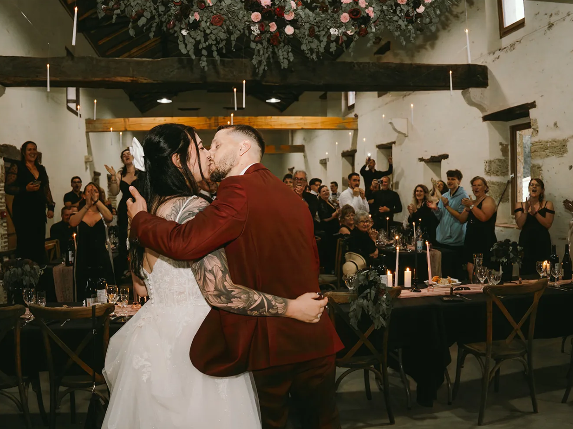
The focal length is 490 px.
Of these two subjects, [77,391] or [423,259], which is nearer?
[77,391]

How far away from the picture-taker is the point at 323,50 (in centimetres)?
467

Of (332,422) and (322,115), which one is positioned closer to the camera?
(332,422)

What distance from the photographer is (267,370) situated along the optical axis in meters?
1.59

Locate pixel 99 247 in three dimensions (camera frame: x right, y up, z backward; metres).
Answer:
(-1.79, -0.31, -4.68)

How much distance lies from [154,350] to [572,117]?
5.71 metres

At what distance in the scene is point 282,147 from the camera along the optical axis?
58.2ft

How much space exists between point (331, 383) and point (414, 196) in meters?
6.46

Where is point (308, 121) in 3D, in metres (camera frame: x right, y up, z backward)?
(0.53, 2.30, -12.13)

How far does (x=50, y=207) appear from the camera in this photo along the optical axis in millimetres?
6410

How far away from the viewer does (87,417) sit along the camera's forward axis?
8.87 ft

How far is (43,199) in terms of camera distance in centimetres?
591

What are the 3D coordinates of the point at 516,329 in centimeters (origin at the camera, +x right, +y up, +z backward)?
(143, -72, -309)

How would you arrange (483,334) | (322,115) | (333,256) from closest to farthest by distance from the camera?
(483,334) < (333,256) < (322,115)

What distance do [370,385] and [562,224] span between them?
11.6 feet

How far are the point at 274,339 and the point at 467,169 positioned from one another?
7.01 metres

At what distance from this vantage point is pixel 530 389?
10.6 feet

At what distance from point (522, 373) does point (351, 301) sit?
1.92 meters

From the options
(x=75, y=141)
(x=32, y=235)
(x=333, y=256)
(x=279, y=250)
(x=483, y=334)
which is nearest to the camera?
(x=279, y=250)

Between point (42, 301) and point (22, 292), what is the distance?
27 centimetres

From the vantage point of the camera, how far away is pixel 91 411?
2570mm

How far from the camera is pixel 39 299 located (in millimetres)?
3165

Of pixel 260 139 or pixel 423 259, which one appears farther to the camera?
pixel 423 259
